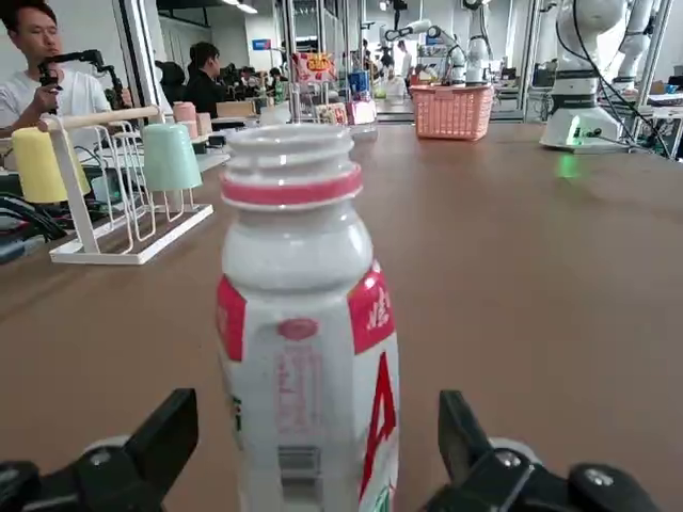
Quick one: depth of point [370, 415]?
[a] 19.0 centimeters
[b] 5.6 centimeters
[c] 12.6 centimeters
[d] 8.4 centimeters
[c]
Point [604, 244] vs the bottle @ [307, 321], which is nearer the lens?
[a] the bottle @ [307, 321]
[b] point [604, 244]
[a]
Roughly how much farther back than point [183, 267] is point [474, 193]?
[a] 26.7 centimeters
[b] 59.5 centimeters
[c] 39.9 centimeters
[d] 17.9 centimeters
[a]
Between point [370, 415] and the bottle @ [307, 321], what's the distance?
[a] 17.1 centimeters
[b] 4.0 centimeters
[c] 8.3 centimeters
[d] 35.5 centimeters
[b]
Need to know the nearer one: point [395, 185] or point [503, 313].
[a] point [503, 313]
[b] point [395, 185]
[a]
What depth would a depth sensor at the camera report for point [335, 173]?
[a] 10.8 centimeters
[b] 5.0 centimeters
[a]
